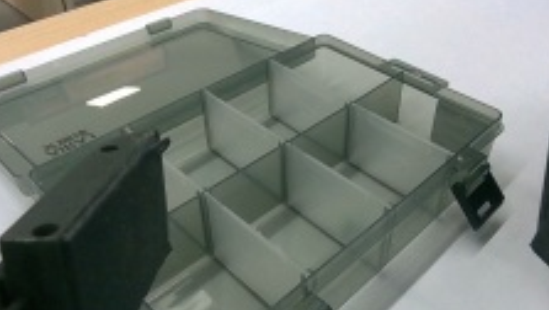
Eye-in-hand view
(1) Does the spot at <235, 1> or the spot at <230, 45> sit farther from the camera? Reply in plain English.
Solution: The farther one is the spot at <235, 1>.
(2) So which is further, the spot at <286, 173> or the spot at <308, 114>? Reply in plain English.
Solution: My answer is the spot at <308, 114>.
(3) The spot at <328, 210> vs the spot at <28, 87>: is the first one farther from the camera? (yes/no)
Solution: no
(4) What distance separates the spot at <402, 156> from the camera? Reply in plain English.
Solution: Depth: 27.0 cm.
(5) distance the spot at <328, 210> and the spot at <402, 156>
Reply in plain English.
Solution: My estimate is 4.9 cm.
